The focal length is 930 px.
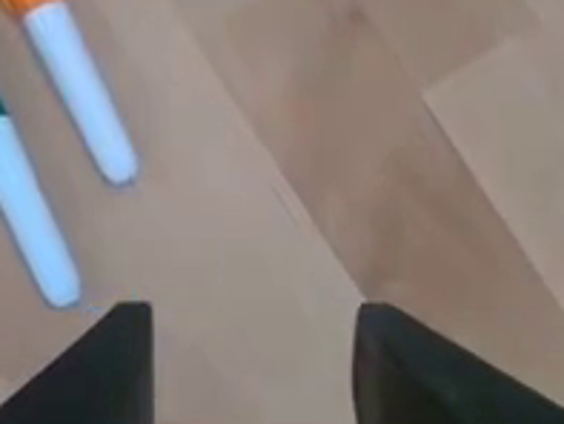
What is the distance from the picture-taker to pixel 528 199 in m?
0.278

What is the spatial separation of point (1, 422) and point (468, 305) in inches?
8.20

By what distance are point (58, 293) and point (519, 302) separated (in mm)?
129

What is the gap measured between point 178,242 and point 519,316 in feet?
0.324

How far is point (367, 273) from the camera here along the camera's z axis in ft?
0.859

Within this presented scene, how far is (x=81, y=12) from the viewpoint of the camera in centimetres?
25.4

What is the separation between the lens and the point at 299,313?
25.5cm

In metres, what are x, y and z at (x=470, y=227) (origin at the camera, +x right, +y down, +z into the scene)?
(0.053, 0.004, 0.272)

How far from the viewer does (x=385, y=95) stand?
273 mm

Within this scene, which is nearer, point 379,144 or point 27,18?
point 27,18

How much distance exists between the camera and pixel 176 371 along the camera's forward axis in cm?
24.3

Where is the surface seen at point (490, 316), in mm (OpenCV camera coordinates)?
(57, 29, 269)

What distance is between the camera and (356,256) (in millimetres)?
262

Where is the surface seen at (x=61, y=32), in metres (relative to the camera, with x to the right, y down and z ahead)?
(-0.059, -0.047, 0.241)

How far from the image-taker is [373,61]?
27.4cm

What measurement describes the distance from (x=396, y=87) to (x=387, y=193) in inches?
1.25

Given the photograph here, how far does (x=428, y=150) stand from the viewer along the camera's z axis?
27.3 cm

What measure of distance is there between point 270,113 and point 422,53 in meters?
0.051

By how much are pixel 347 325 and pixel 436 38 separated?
9.0 centimetres
